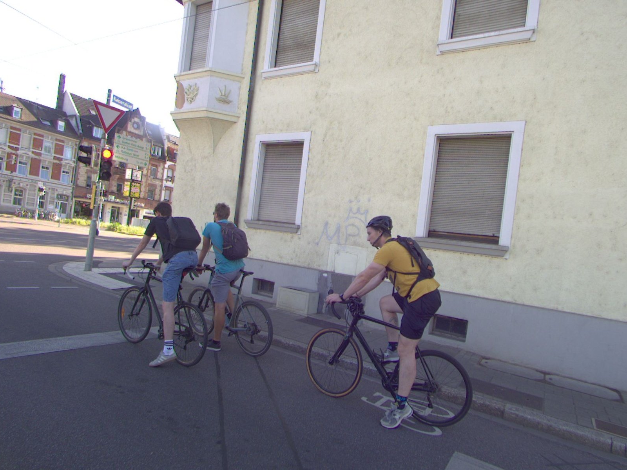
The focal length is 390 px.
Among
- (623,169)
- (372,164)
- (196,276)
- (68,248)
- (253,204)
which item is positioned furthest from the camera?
(68,248)

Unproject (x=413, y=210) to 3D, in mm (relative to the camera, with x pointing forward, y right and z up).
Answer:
(6868, 1780, 415)

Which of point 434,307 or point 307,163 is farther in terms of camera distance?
point 307,163

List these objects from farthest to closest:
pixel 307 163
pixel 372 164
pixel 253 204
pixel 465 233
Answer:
pixel 253 204
pixel 307 163
pixel 372 164
pixel 465 233

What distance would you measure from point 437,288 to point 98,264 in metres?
11.1

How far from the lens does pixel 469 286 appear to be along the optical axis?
247 inches

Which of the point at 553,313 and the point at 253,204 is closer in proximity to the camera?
the point at 553,313

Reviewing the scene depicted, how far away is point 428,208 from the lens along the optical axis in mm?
6754

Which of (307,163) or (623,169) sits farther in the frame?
(307,163)

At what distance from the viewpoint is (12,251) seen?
12.5 metres

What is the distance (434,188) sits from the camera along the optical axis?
22.4ft

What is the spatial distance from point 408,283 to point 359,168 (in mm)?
4266

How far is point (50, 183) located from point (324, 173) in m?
57.6

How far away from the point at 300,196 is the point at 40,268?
23.2ft

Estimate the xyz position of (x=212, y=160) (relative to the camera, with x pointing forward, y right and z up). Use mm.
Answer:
(9804, -2534, 1785)

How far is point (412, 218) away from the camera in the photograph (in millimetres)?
6890

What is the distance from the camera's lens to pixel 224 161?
953 cm

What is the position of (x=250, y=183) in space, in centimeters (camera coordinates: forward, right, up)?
(900, -144, 113)

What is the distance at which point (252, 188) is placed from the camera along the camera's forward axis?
8947 mm

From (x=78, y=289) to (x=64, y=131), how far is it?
5669 cm

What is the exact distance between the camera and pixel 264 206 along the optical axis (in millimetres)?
8944

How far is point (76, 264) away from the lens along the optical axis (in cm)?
1136

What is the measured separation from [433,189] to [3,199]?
5854 centimetres
